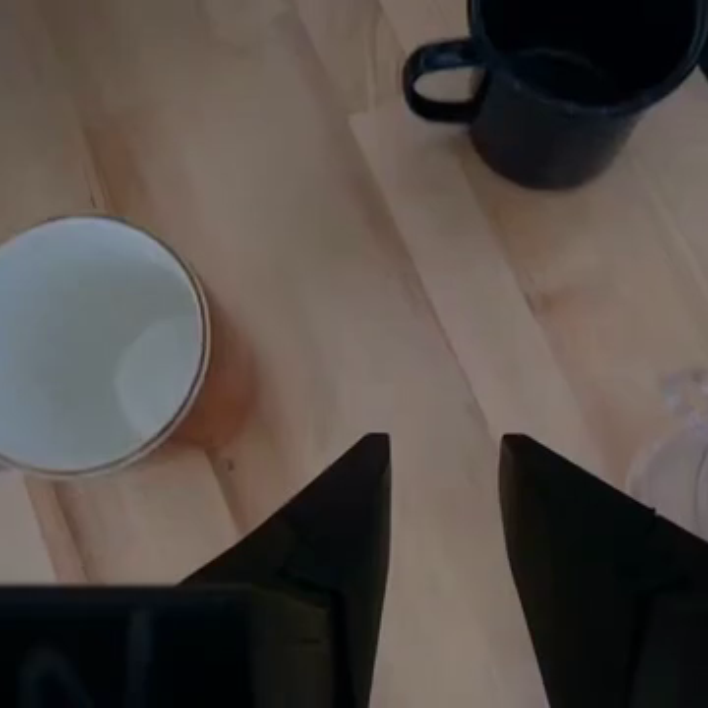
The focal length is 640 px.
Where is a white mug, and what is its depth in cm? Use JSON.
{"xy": [75, 335], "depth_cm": 22.2}
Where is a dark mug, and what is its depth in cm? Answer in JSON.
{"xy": [579, 59], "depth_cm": 35.5}
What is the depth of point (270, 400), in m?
0.33
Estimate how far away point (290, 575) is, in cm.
6.1
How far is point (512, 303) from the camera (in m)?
0.34
